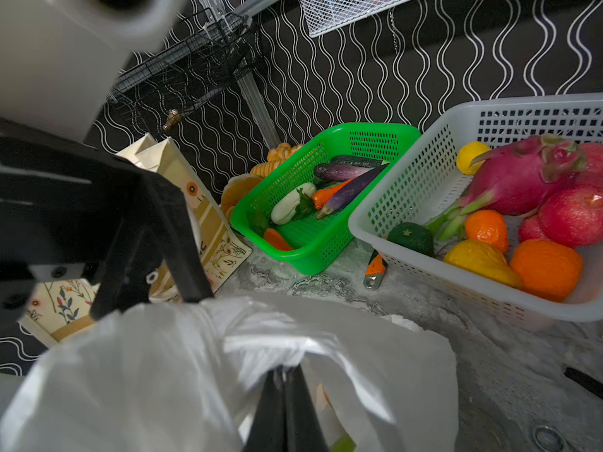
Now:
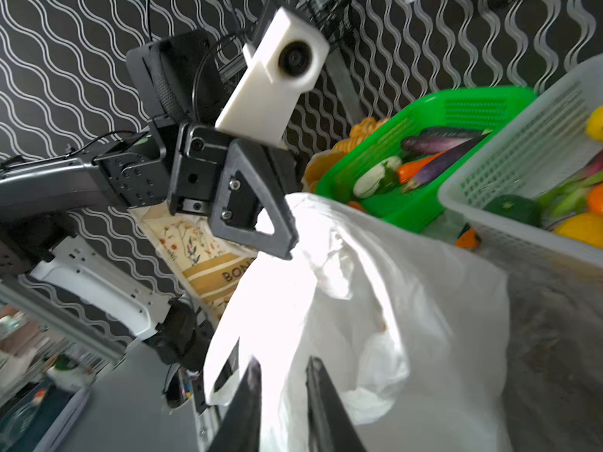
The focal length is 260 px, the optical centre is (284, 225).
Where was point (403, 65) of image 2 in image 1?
[312, 96]
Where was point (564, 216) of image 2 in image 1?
[449, 241]
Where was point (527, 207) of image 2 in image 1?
[422, 235]
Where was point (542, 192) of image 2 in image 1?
[431, 218]
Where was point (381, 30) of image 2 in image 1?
[291, 61]
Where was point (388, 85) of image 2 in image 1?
[300, 113]
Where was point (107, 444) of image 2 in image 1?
out of view
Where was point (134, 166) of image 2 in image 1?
moved
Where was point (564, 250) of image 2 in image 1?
[455, 280]
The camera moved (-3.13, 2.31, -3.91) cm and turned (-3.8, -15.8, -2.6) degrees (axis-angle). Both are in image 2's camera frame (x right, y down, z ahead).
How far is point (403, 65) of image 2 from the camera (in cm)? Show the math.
Same point in image 1: (312, 96)
Lens distortion: small, but non-square pixels can throw off triangulation
Depth ≈ 66.6 cm
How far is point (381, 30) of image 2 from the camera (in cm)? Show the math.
Same point in image 1: (291, 61)
Lens distortion: small, but non-square pixels can throw off triangulation
Depth ≈ 65.3 cm
